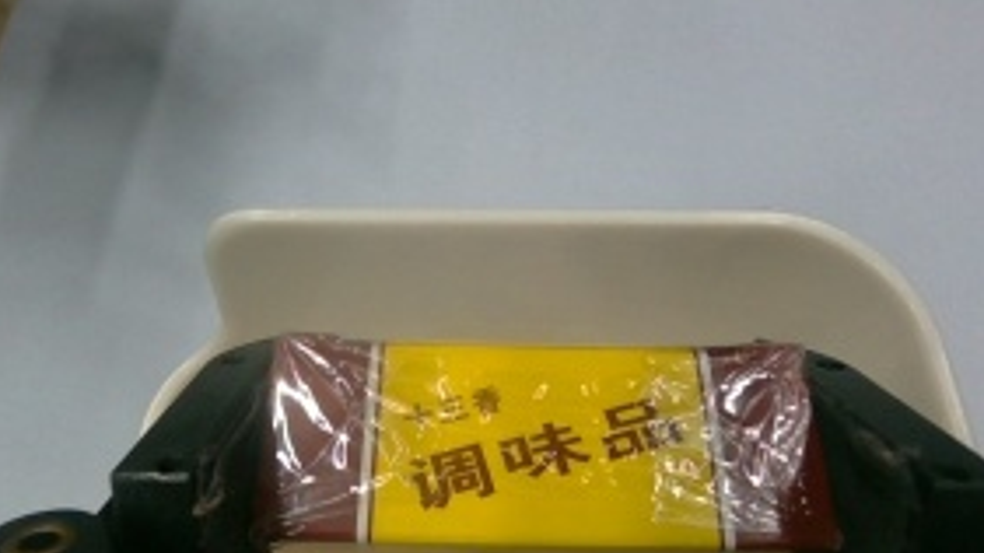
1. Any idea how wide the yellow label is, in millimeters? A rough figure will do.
About 17 mm.
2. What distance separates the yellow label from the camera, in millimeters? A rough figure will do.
About 66 mm.
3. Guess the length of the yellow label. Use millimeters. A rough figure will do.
About 30 mm.
